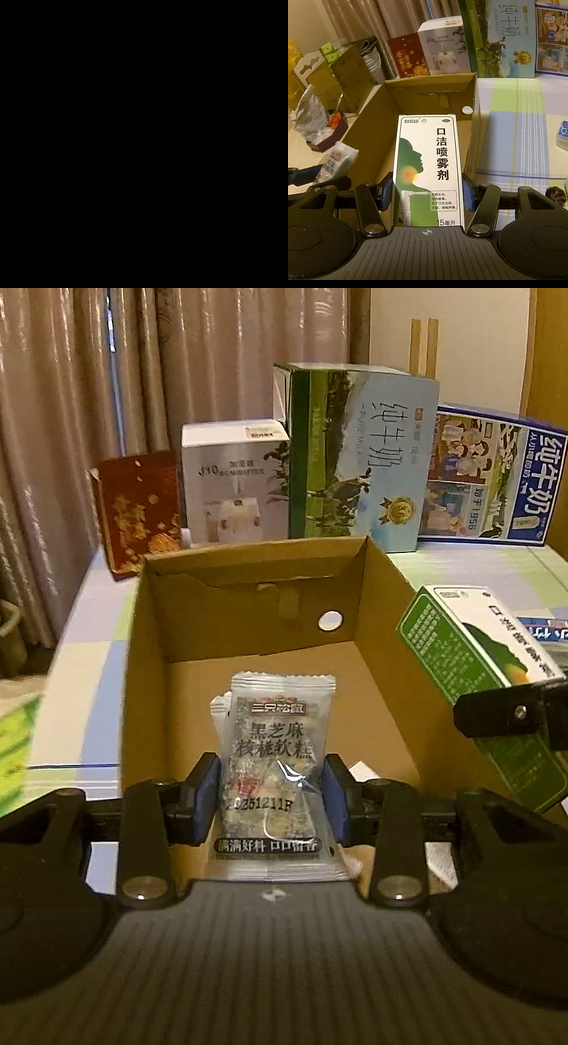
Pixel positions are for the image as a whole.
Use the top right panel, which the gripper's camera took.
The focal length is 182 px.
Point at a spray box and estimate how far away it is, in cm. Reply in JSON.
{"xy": [427, 166], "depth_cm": 13.2}
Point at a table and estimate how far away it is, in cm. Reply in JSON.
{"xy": [536, 101], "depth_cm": 40.9}
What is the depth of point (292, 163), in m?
0.975
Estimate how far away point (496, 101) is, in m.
0.449
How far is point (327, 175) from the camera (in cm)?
18.1
